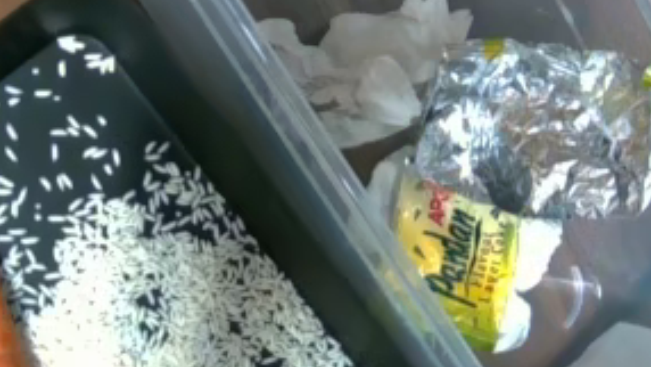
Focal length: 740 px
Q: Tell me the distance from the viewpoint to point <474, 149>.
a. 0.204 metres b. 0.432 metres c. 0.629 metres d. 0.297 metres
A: d
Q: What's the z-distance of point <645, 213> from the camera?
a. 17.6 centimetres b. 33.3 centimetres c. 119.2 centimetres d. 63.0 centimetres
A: b
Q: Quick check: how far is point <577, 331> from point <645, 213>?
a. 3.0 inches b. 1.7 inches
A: a
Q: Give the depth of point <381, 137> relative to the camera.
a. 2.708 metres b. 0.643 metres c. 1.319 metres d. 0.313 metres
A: d
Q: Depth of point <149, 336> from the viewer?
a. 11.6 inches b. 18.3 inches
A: a
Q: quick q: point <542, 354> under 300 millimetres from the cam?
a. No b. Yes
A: a
